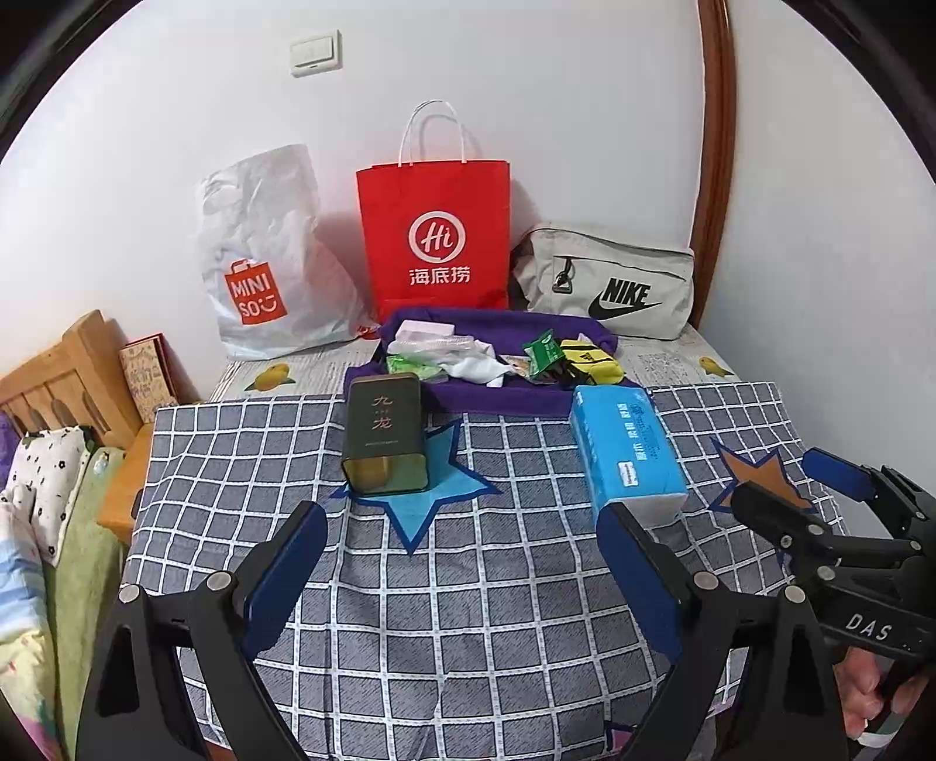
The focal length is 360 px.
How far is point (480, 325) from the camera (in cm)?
57.7
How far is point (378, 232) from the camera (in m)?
0.49
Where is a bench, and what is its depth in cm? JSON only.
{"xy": [468, 586], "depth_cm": 27.6}
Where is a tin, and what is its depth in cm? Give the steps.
Location: (386, 439)
Endpoints: (344, 437), (424, 432)
Size in pixels = √((424 - 344)² + (437 - 432)²) = 80 px
Actual size ≈ 7.7 cm
Distance from the camera = focal length · actual size / size in pixels = 360 · 7.7 / 80 = 34.6 cm
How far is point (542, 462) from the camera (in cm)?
38.2
